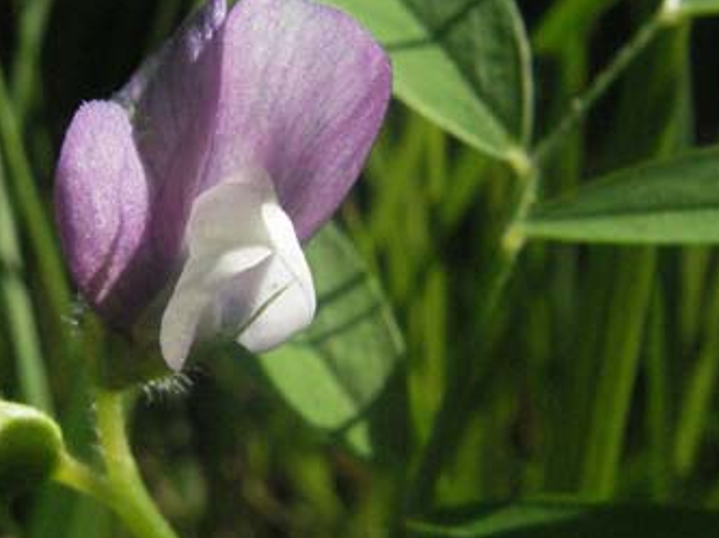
* **farther from lens, the purple flower at pixel (219, 169) or the green leaflet at pixel (346, 355):** The green leaflet.
